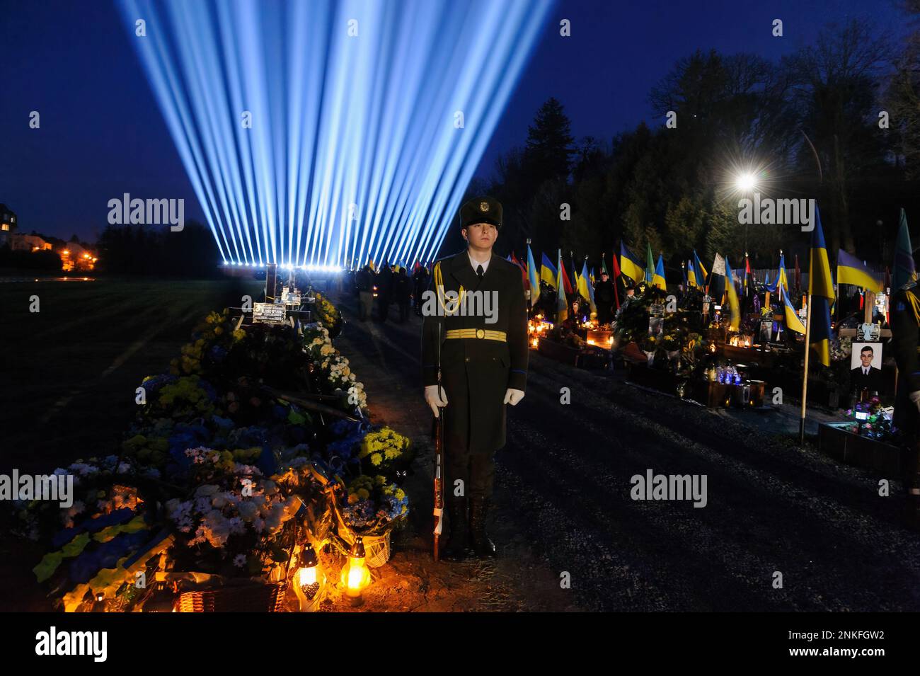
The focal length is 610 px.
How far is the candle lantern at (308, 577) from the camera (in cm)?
318.4
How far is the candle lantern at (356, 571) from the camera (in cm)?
346.9
